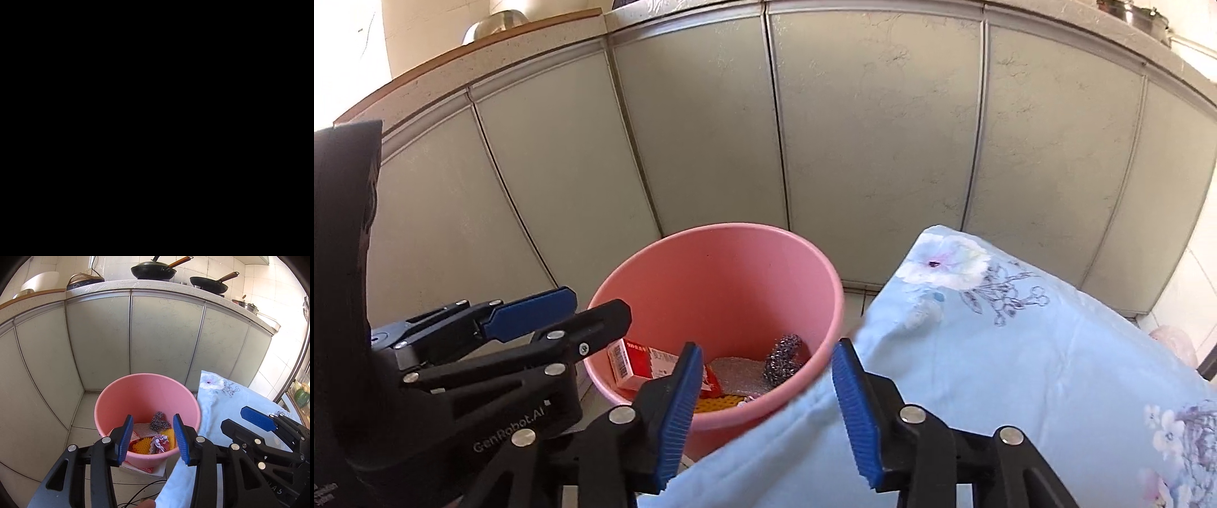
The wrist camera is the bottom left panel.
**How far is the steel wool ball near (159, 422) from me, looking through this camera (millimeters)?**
382

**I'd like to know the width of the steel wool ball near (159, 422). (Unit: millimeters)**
59

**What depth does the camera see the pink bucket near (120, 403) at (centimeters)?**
31.9

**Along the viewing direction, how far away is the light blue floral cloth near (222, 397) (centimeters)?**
29.9

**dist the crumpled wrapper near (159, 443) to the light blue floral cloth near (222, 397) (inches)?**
8.7

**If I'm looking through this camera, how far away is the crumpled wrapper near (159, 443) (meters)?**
0.313

